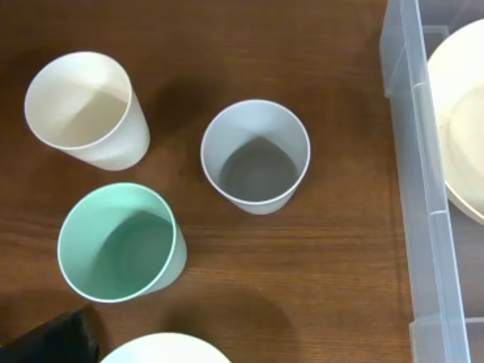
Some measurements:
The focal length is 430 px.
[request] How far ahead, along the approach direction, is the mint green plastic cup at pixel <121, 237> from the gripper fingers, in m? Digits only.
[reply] 0.22
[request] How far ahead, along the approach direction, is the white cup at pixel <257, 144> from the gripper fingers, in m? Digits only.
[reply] 0.27
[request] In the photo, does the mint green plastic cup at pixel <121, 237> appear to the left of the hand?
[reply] yes
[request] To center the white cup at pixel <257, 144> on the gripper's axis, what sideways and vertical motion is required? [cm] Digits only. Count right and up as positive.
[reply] [-4, -6]
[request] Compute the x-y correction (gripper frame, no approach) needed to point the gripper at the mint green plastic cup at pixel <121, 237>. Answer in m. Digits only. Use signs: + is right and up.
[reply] [-0.15, -0.12]
